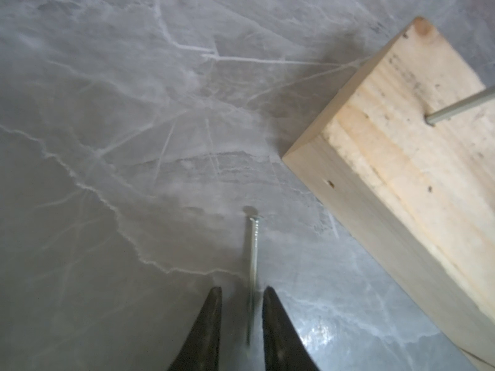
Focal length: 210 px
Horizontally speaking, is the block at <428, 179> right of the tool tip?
yep
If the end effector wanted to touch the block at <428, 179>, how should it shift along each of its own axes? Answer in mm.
The fingertips will meet the block at <428, 179> after a gripper-frame move of 75 mm right, 52 mm up and 12 mm forward.
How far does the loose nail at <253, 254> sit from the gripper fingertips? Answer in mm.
The fingertips are 21 mm from the loose nail at <253, 254>.
